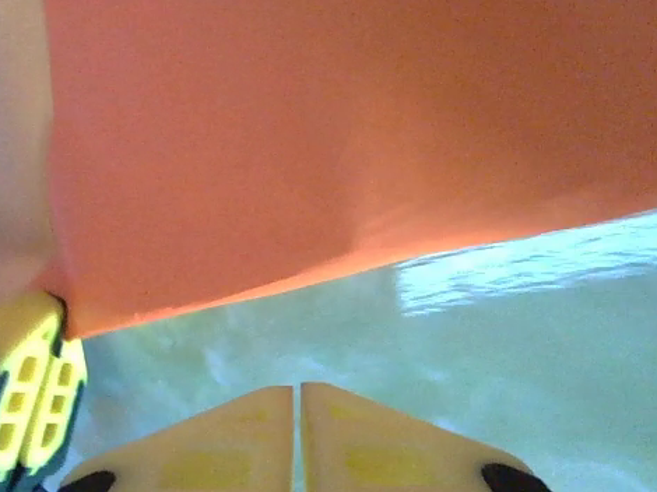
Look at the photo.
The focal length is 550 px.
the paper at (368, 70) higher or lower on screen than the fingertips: higher
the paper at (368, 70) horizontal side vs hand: right
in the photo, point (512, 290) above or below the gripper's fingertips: above
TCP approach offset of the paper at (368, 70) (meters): 0.06
